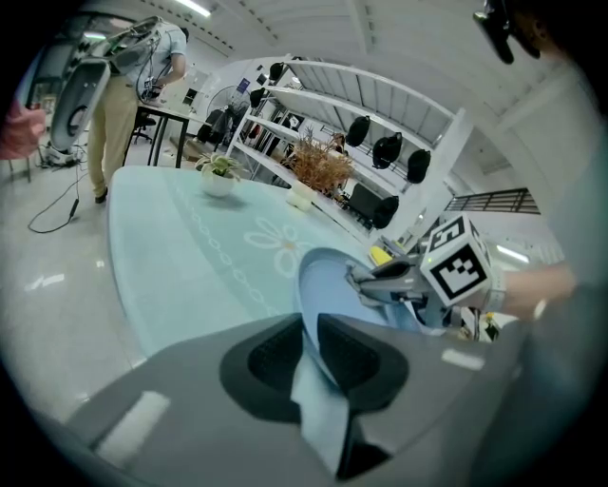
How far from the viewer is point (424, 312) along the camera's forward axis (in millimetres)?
161

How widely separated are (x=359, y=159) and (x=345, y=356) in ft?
14.502

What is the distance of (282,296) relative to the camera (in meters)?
0.156

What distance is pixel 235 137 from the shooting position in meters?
1.461

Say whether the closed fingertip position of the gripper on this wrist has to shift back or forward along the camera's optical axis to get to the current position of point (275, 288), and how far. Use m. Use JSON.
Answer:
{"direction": "forward", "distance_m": 0.049}

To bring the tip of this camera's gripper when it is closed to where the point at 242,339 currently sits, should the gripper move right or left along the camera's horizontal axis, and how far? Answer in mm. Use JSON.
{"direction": "left", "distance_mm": 42}

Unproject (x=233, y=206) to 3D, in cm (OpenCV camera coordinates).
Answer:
(-14.2, -6.6, 24.8)

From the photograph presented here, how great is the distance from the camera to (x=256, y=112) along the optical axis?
403.4 centimetres

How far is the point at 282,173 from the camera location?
1.285 meters

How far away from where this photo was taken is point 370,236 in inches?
42.57

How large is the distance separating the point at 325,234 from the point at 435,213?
12.485 ft

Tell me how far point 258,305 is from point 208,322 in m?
0.050

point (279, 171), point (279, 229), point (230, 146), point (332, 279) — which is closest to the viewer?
point (332, 279)

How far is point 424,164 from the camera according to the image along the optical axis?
738mm

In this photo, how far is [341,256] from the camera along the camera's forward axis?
0.268 meters

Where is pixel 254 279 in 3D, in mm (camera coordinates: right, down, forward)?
(-61, 42, 152)

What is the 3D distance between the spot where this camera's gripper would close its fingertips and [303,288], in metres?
0.063

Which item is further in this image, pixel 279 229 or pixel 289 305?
pixel 279 229

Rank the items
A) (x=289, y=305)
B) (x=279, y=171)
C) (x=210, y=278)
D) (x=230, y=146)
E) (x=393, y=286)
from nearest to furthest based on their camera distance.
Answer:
(x=210, y=278), (x=289, y=305), (x=393, y=286), (x=279, y=171), (x=230, y=146)

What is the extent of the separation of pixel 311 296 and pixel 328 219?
46.0cm

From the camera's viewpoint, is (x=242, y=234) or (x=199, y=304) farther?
(x=242, y=234)

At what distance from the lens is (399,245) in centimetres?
111.1

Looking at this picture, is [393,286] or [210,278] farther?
[393,286]

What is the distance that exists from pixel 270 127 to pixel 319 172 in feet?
4.725

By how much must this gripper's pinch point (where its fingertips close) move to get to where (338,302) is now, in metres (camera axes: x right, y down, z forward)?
(0.036, 0.035, 0.084)

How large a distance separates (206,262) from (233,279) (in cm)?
3.3

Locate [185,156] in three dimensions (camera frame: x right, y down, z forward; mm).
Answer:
(-2273, -1584, 1920)
